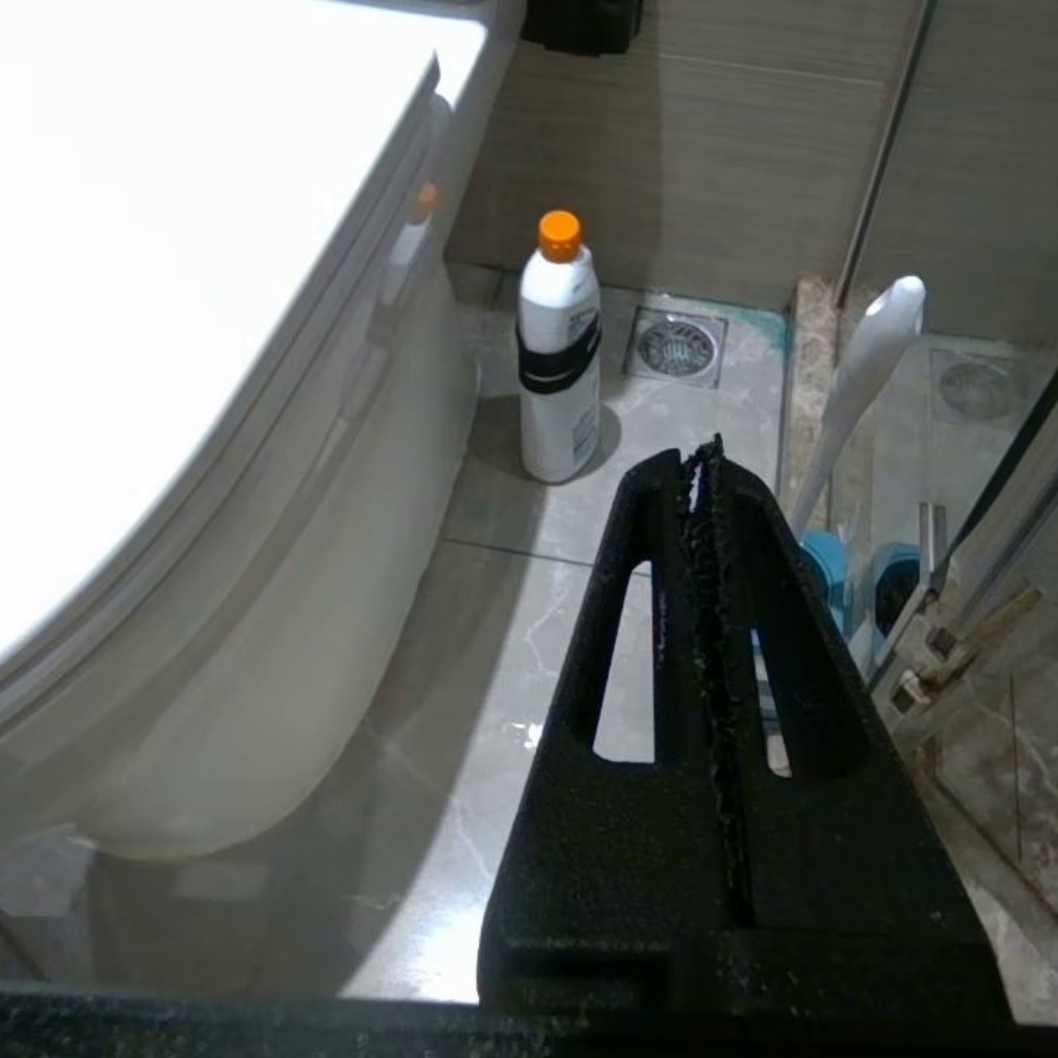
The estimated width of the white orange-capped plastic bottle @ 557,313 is 6 centimeters.
